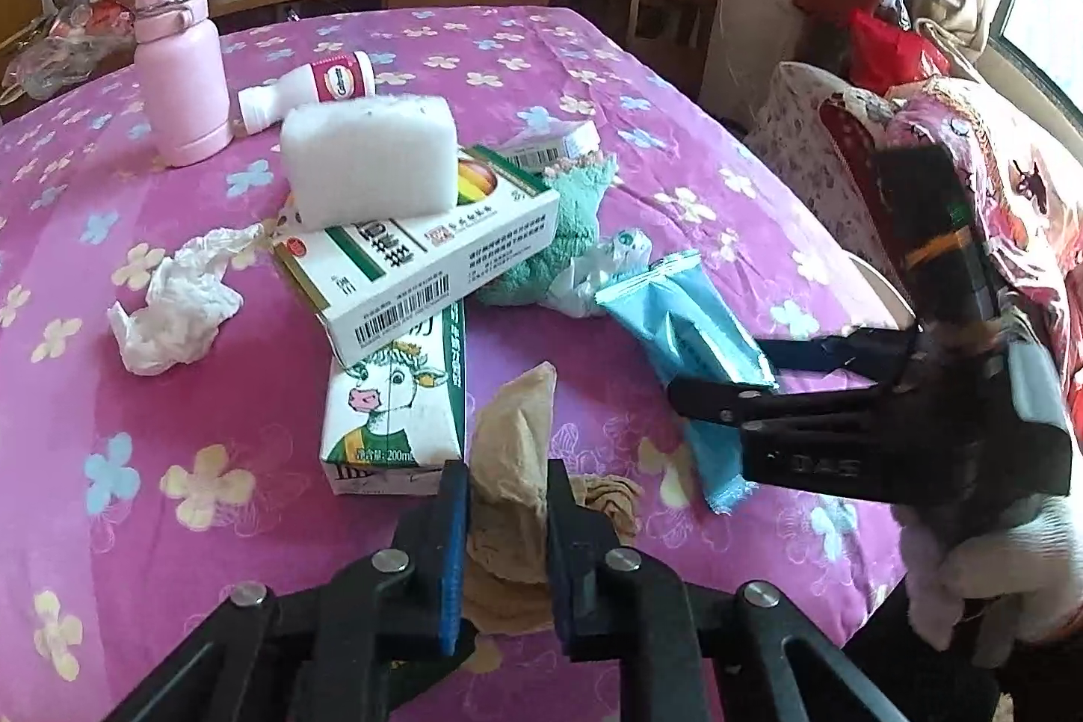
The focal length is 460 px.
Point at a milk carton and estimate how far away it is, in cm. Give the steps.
Pixel: (398, 419)
Opposite edges: (326, 398), (465, 398)
Size in pixels = 465 - 326 = 139 px
Real size: about 4.8 cm
Depth = focal length * real size / size in pixels = 460 * 4.8 / 139 = 15.9 cm
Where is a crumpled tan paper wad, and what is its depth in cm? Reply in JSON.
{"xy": [510, 434], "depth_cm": 11.5}
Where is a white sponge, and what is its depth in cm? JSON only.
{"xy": [368, 158], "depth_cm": 13.6}
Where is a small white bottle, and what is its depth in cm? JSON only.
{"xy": [320, 87], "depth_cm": 29.3}
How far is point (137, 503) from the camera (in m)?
0.146
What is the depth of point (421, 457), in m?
0.143
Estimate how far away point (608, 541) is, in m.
0.082
